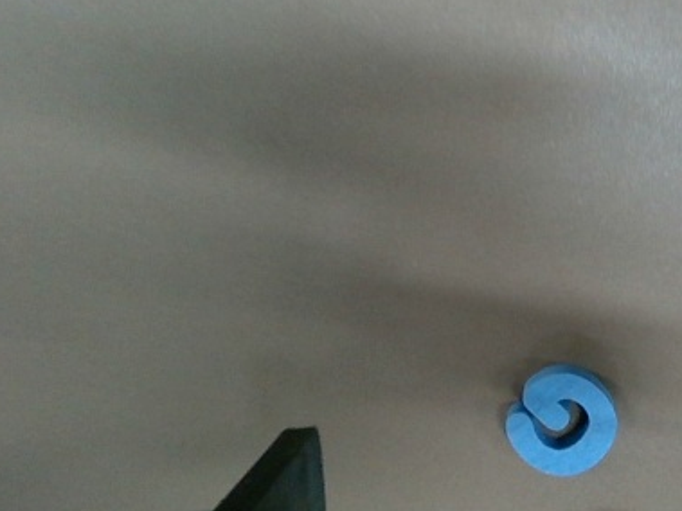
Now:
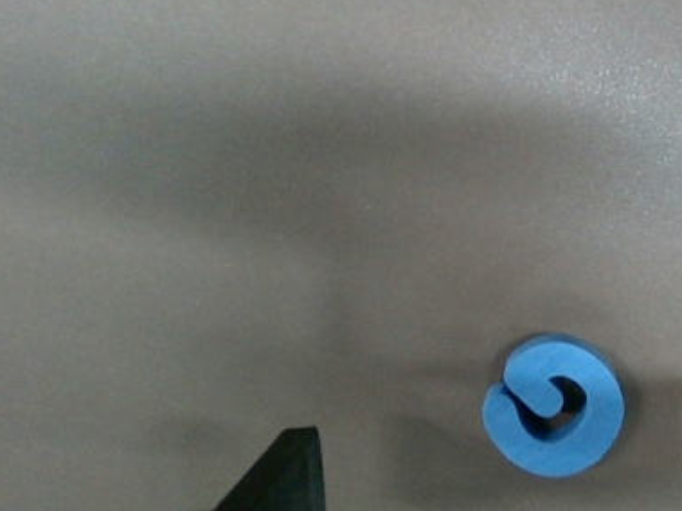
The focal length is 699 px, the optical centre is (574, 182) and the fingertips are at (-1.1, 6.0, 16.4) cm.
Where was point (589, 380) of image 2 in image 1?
[590, 402]
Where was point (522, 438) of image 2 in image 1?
[536, 445]
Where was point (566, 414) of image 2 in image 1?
[572, 428]
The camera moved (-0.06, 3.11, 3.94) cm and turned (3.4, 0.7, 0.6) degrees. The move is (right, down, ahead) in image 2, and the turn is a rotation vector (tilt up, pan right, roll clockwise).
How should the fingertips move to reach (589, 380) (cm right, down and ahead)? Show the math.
Same point in image 1: (590, 402)
Lens distortion: small
With the camera's turn undone = (590, 402) rotated by (-3.4, -0.7, -0.6) degrees = (584, 448)
Parallax in y = 448 - 380 = 68 px
Pixels from centre = 448 - 182 = 266 px
Depth = (focal length * move down - pixels from centre * move ahead) / parallax = (699 * 3.11 - 266 * 3.94) / 68 = (2173.89 - 1048.04) / 68 = 1125.85 / 68 = 16.6 cm
Right of the camera = (x - centre x) * depth / focal length = (589 - 574) * 16.6 / 699 = 0.4 cm
Down from the camera = (y - centre y) * depth / focal length = (380 - 182) * 16.6 / 699 = 4.7 cm
Offset = (right, down, depth) - fingertips = (0.4, 4.7, 16.6) - (-1.1, 6.0, 16.4) = (1.5, -1.3, 0.2) cm
Would the fingertips close on that exact spot? maybe
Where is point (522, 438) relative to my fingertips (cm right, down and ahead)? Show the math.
Same point in image 1: (536, 445)
Lens distortion: small
With the camera's turn undone = (536, 445) rotated by (-3.4, -0.7, -0.6) degrees = (529, 494)
Parallax in y = 494 - 438 = 56 px
Pixels from centre = 494 - 182 = 312 px
Depth = (focal length * move down - pixels from centre * move ahead) / parallax = (699 * 3.11 - 312 * 3.94) / 56 = (2173.89 - 1229.28) / 56 = 944.61 / 56 = 16.9 cm
Right of the camera = (x - centre x) * depth / focal length = (522 - 574) * 16.9 / 699 = -1.3 cm
Down from the camera = (y - centre y) * depth / focal length = (438 - 182) * 16.9 / 699 = 6.2 cm
Offset = (right, down, depth) - fingertips = (-1.3, 6.2, 16.9) - (-1.1, 6.0, 16.4) = (-0.2, 0.2, 0.5) cm
Would the fingertips close on that exact spot? yes
